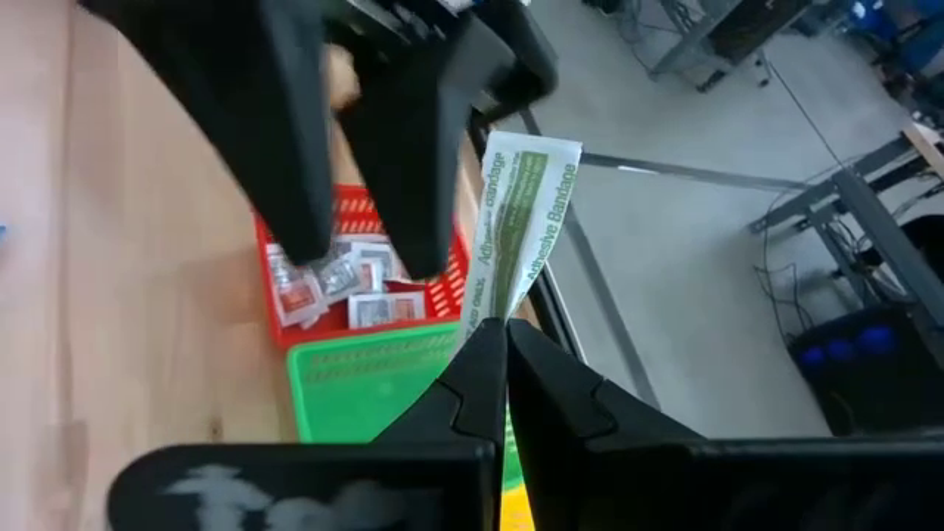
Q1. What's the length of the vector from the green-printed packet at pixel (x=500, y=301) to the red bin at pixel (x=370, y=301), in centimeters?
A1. 27 centimeters

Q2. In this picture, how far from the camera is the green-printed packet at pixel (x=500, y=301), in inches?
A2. 4 inches

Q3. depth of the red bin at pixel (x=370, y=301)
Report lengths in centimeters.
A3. 36 centimeters

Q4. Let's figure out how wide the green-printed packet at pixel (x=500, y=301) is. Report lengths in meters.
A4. 0.02 meters

